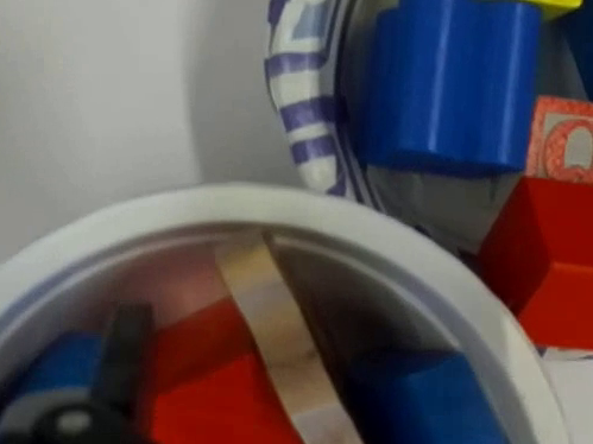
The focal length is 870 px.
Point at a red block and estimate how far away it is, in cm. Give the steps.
Position in the image: (572, 254)
Edges: (568, 347), (586, 184)
Size in pixels = √((586 - 568)² + (347 - 184)²) = 164 px
True size ≈ 3.9 cm
Distance from the camera = focal length × true size / size in pixels = 870 × 3.9 / 164 = 20.7 cm
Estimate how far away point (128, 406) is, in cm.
12.5
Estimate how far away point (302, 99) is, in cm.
20.2
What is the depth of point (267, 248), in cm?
17.0
